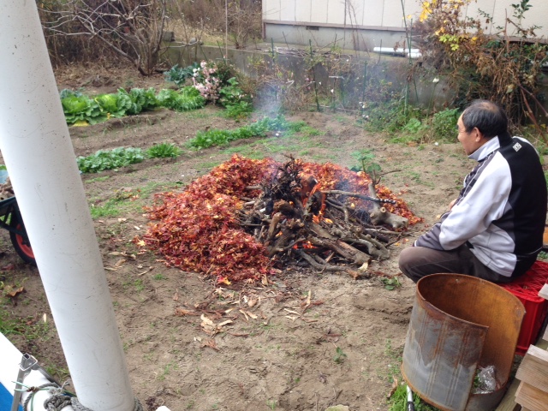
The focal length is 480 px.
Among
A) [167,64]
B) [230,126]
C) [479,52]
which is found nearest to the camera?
[479,52]

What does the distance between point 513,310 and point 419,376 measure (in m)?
0.72

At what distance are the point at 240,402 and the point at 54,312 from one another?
1.74 m

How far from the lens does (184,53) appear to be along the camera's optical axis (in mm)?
14203

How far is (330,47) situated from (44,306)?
33.7 feet

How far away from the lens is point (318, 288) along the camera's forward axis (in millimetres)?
4578

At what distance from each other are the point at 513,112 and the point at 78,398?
8.87 m

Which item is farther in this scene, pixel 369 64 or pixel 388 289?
pixel 369 64

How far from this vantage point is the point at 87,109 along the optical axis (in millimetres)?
10414

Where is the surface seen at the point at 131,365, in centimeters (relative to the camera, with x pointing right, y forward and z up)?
(-108, 361, -121)

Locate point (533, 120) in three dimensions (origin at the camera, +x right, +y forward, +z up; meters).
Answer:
(4.21, 7.70, 1.38)

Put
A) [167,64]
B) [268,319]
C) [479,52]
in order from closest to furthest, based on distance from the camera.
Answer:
[268,319]
[479,52]
[167,64]

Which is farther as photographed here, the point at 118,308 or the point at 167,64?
the point at 167,64

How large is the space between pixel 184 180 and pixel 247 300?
11.6 ft

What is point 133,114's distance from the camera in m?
11.0

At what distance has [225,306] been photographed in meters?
4.32

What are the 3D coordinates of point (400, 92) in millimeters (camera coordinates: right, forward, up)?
(2677, 10078, 2387)

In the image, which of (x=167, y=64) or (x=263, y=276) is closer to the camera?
(x=263, y=276)

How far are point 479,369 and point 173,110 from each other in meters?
9.78

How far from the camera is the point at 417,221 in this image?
5785 mm

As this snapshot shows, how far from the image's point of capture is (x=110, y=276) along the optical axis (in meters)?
4.72

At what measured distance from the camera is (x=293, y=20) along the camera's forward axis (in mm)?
13312

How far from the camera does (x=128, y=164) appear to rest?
8227mm
